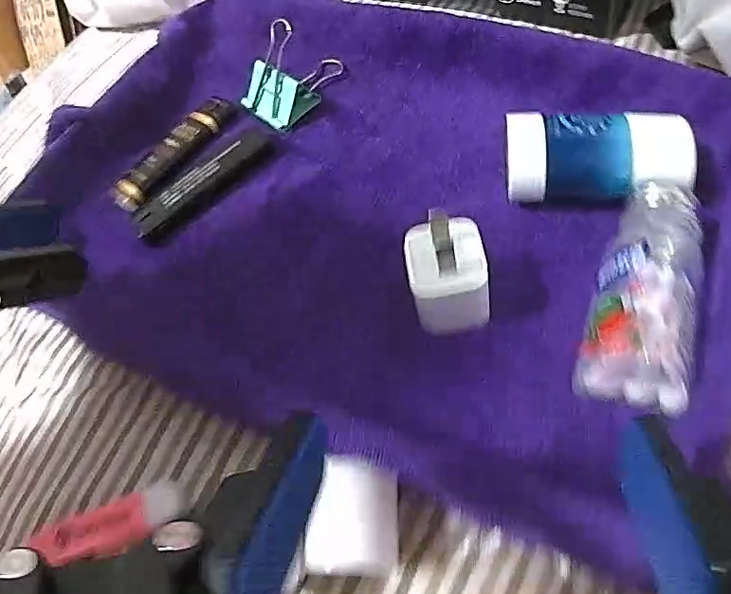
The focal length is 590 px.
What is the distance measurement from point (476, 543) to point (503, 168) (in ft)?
0.52

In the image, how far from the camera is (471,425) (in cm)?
19.1

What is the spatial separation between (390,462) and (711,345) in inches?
4.19

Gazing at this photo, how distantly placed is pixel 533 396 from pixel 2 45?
3.041 ft

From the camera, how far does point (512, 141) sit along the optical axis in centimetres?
21.3

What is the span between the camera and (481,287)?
0.620 feet

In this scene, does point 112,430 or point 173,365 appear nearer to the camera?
point 173,365

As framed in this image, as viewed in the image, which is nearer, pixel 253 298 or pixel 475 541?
pixel 475 541

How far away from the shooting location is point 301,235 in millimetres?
251

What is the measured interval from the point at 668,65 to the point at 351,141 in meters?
0.15

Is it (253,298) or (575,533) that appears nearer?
(575,533)

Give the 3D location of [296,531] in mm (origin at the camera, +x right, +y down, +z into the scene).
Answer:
(-12, 38, 90)

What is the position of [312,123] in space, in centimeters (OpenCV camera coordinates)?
(-2.9, -8.8, 29.1)

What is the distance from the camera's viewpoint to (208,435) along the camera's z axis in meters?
0.21

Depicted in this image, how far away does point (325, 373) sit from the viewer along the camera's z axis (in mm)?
213

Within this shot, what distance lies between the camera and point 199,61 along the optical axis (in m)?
0.33

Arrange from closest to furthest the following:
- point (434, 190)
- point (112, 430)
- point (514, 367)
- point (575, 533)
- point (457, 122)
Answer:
point (575, 533)
point (514, 367)
point (112, 430)
point (434, 190)
point (457, 122)

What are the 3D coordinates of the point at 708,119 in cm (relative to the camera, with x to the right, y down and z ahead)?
(15.0, -7.9, 21.8)

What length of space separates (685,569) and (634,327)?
105 millimetres

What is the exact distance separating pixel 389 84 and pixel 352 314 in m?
0.14

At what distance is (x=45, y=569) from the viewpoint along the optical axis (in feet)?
0.23

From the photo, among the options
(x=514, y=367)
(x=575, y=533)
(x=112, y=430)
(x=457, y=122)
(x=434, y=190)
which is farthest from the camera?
(x=457, y=122)

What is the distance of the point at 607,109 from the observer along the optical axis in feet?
0.81
